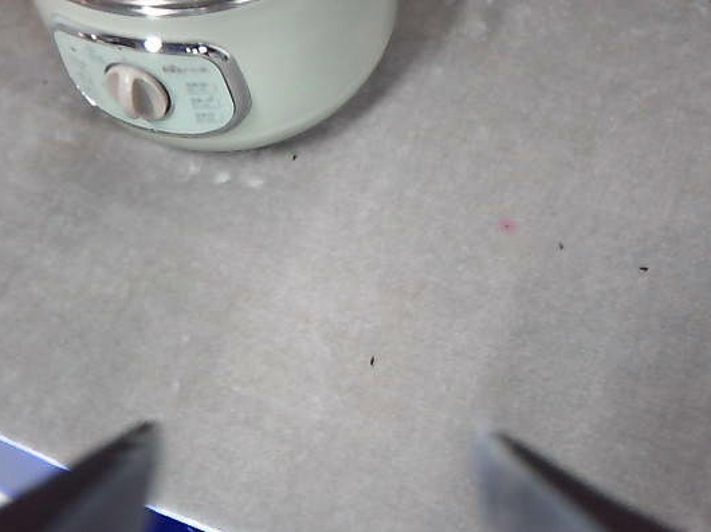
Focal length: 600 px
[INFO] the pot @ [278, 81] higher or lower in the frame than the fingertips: higher
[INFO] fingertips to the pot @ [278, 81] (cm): left: 2.9, up: 7.5, forward: 28.2
